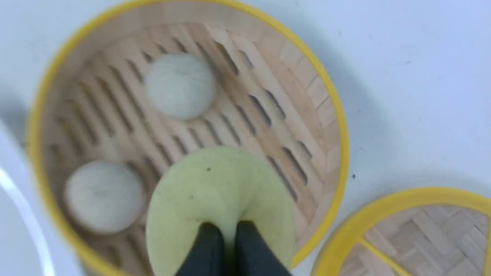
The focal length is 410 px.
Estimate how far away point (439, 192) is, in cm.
33.0
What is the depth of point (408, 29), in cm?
39.0
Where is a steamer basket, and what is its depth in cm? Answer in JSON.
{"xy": [274, 115], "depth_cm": 33.2}
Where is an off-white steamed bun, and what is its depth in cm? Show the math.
Pixel: (180, 79)
Edges: (150, 68), (212, 103)
Span in pixels = sqrt((212 - 150)^2 + (103 - 68)^2) = 71 px
Real span: about 5.2 cm
Distance from the camera = focal length * real span / span in pixels = 410 * 5.2 / 71 = 30.0 cm
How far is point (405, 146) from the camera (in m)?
0.362
